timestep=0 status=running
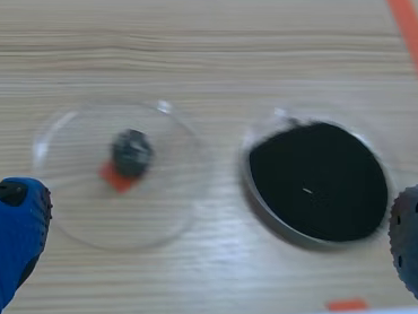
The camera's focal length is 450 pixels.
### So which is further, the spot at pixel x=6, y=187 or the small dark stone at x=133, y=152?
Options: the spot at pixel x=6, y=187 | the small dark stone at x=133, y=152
the small dark stone at x=133, y=152

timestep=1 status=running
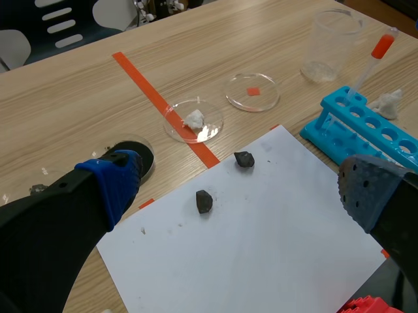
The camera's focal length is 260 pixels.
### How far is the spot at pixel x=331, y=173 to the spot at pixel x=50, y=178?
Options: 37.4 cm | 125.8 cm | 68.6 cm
37.4 cm

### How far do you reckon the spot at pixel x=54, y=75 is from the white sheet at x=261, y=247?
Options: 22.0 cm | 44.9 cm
44.9 cm

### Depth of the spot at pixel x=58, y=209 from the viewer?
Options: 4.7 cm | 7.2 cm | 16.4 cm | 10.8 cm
7.2 cm

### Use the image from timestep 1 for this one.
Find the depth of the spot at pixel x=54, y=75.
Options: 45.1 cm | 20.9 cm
45.1 cm

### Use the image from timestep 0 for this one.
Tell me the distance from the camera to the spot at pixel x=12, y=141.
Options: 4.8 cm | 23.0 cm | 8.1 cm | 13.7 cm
23.0 cm

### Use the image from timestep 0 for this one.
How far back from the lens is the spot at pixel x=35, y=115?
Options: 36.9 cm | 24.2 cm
24.2 cm

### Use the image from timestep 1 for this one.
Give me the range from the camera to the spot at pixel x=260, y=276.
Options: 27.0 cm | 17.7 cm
27.0 cm

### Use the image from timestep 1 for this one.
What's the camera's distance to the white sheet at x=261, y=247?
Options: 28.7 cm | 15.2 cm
28.7 cm

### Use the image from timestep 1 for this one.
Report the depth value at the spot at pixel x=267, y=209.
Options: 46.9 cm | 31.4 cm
31.4 cm

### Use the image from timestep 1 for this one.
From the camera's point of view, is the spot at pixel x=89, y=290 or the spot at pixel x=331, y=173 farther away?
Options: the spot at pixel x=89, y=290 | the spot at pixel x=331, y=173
the spot at pixel x=331, y=173

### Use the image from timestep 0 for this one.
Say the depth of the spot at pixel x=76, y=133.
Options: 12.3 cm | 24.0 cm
24.0 cm

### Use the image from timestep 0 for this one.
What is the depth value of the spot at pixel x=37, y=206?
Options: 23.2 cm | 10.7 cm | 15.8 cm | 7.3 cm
10.7 cm

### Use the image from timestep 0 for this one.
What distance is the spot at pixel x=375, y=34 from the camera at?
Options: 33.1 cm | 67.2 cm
33.1 cm

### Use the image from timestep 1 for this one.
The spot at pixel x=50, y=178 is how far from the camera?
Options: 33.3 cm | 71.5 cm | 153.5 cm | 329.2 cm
33.3 cm

